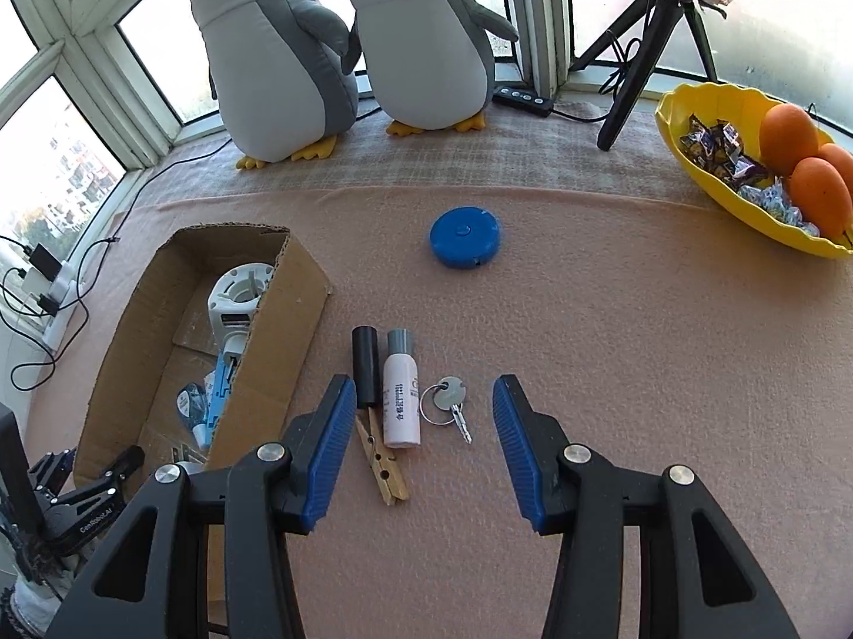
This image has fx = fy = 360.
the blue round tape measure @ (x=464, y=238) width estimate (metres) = 0.051
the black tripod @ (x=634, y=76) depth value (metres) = 0.227
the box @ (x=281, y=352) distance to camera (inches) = 8.3
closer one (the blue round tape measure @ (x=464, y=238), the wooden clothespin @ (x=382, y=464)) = wooden clothespin
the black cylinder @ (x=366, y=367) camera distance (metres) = 0.214
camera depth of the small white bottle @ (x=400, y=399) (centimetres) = 19.4
